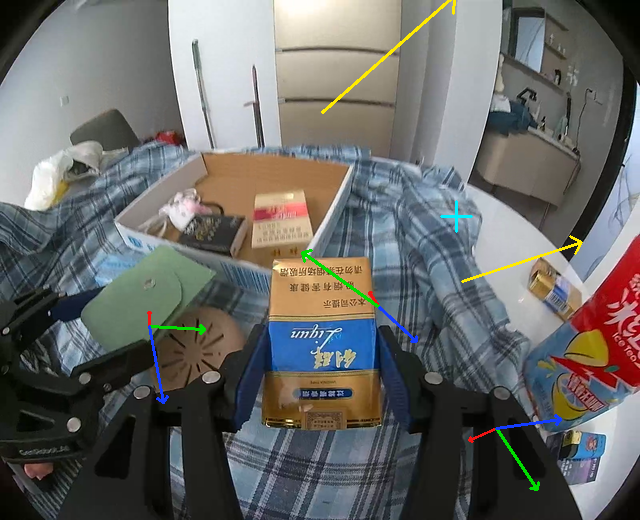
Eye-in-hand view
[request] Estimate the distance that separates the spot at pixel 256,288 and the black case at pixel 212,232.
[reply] Just about 7.9 centimeters.
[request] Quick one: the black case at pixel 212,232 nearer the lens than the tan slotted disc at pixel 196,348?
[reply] no
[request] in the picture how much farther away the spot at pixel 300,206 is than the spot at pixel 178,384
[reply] The spot at pixel 300,206 sits 11.6 centimeters further back.
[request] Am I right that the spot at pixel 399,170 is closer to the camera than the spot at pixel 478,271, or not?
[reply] no
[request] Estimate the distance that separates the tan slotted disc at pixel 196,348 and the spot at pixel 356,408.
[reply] That's roughly 11.8 centimeters.
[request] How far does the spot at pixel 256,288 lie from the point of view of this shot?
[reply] Close to 19.3 centimeters.
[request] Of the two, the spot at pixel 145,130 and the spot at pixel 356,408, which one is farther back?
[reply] The spot at pixel 145,130, by depth.
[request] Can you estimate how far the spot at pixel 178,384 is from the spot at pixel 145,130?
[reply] Roughly 347.4 centimeters in a straight line.
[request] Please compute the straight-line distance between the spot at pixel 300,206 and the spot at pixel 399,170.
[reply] They're about 14.5 centimeters apart.
